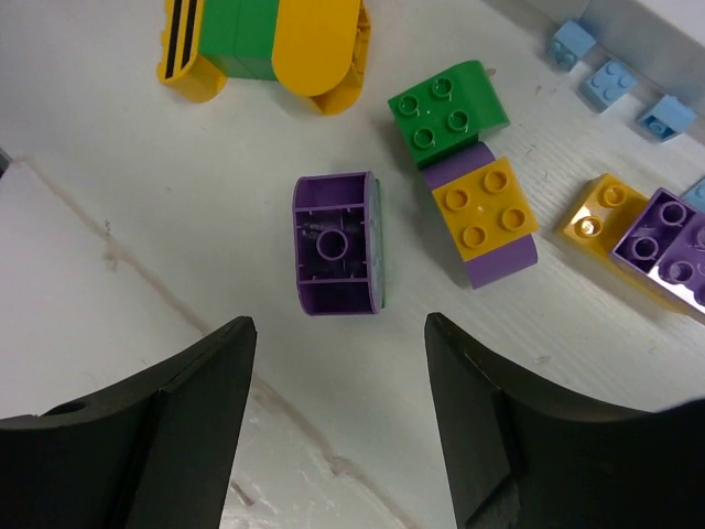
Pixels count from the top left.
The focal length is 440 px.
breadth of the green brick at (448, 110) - 5 centimeters
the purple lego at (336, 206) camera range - 18 centimeters
